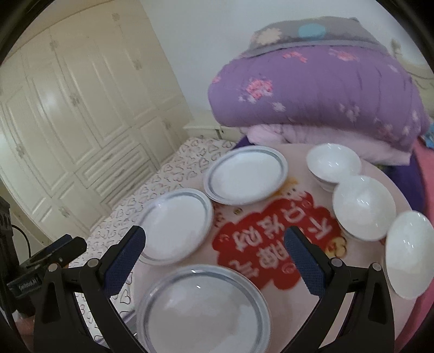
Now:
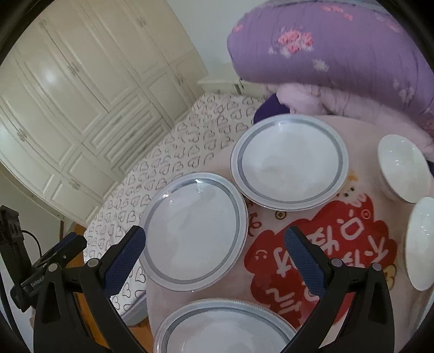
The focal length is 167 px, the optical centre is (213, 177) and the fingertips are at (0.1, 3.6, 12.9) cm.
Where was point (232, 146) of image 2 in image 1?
[206, 173]
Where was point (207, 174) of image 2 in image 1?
[187, 189]
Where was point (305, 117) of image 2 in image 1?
[259, 147]
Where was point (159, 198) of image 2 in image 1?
[150, 206]
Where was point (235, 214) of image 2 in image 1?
[205, 212]
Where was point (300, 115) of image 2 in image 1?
[256, 146]
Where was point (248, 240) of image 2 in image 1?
[214, 229]
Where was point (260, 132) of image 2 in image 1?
[226, 161]
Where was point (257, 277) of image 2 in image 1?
[221, 253]
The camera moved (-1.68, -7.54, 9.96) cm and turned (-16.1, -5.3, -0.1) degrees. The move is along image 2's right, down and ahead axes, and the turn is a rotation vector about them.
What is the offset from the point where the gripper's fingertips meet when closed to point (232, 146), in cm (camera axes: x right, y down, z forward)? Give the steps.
In image 1: (206, 173)
Lens distortion: small
Corrected for the turn = (206, 173) rotated by (16.1, 5.3, 0.1) degrees = (222, 124)
Disparity in y = 124 − 146 = -22 px
Pixels from centre = 124 − 177 = -53 px
Depth = (focal length × move down − pixels from centre × move ahead) / disparity = (167 × (-7.54) − (-53) × 9.96) / (-22) = (-1259.18 − (-527.88)) / (-22) = -731.3 / (-22) = 33.2 cm
Right of the camera = (x − centre x) × depth / focal length = (232 − 213) × 33.2 / 167 = 3.8 cm
Down from the camera = (y − centre y) × depth / focal length = (146 − 177) × 33.2 / 167 = -6.2 cm
Offset = (right, down, depth) − fingertips = (3.8, -6.2, 33.2) − (0.1, 3.6, 12.9) = (3.7, -9.8, 20.3) cm
Between the fingers? no
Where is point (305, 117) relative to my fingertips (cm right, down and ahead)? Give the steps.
In image 1: (259, 147)
Lens distortion: too large to triangulate
Depth by eye ≈ 25.6 cm
Right of the camera ≈ 16.7 cm
Down from the camera ≈ -10.9 cm
Offset = (right, down, depth) − fingertips = (16.7, -10.9, 25.6) − (0.1, 3.6, 12.9) = (16.6, -14.5, 12.7) cm
Between the fingers? no
